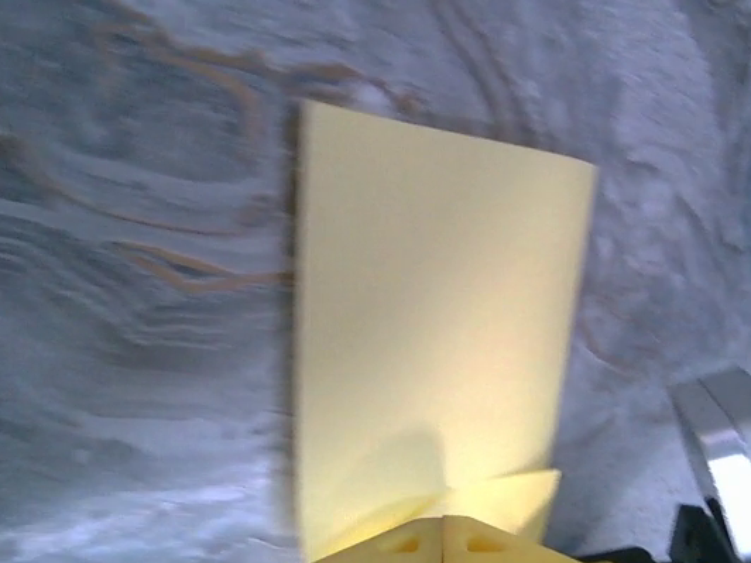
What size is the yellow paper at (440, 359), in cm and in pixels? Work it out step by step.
Real span ≈ 10.3 cm
Edges: (436, 497), (448, 133)
Apparent span = √((448 - 436)² + (497 - 133)²) = 364 px
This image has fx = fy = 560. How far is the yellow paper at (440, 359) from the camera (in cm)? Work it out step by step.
Distance from the camera = focal length × real span / apparent span = 560 × 10.3 / 364 = 15.8 cm
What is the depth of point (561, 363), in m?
0.193
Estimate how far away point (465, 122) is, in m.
0.144
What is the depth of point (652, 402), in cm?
24.5
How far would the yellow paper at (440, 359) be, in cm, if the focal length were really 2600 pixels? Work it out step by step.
Distance from the camera = focal length × real span / apparent span = 2600 × 10.3 / 364 = 73.6 cm
